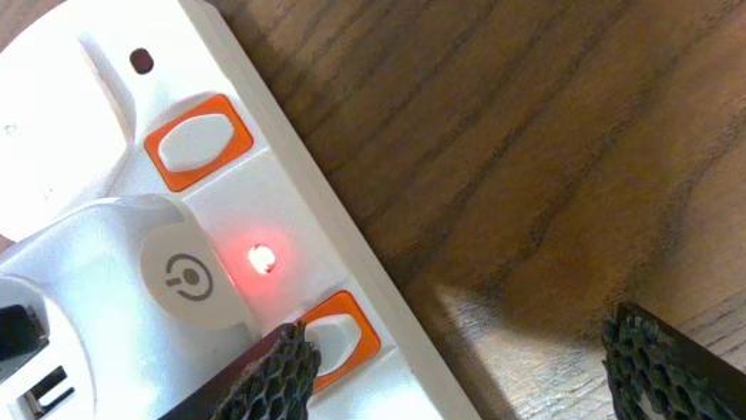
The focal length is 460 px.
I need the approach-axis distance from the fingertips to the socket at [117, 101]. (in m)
I'd say 0.034 m.
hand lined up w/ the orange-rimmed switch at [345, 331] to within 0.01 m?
No
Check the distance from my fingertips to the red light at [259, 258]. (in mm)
45 mm.
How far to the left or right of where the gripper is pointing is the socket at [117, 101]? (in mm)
It's 76 mm to the left.
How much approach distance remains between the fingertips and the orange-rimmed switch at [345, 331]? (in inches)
0.3 in from the fingertips.
